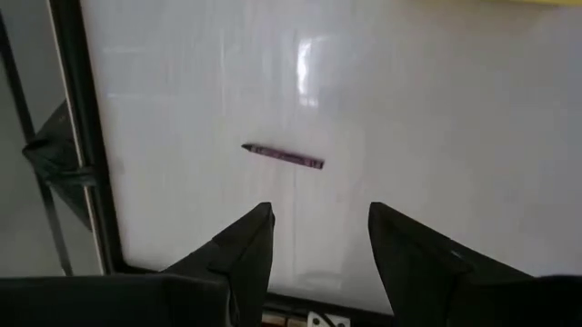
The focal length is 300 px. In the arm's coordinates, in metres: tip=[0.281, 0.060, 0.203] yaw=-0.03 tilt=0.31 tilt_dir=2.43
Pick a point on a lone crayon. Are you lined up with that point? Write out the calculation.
Lone crayon: at (283, 157)
Where the gripper would land: (350, 155)
Error right in the image ≈ -0.071 m
Error up in the image ≈ -0.003 m
Image right, in the arm's axes = (cos(yaw), sin(yaw)) = (cos(-0.03), sin(-0.03)) = (1.000, -0.030)
Image up, in the arm's axes = (-sin(yaw), cos(yaw)) = (0.030, 1.000)
Move = error right * image right + error up * image up = -0.071 * (1.000, -0.030) + (-0.003) * (0.030, 1.000) = (-0.071, -0.001) m
New position = tip + move = (0.281, 0.060) + (-0.071, -0.001) = (0.210, 0.059) m
Length of the move = sqrt((-0.071)^2 + (-0.001)^2) = 0.071 m
Lined up (within 0.02 m)? 0.071 >= 0.02, so no
